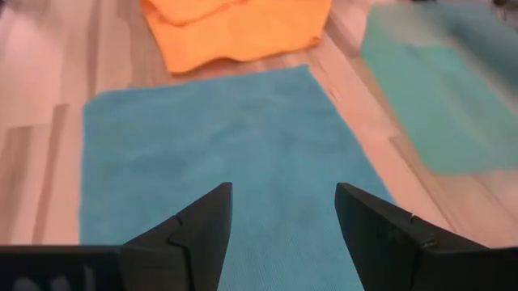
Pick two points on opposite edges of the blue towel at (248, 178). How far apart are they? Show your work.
Actual size ≈ 30.2 cm
Edges: (82, 178), (379, 178)
Size in pixels = 379 - 82 = 297 px
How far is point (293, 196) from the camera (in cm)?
26.0
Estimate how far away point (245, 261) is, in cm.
22.2
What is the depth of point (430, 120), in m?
0.335
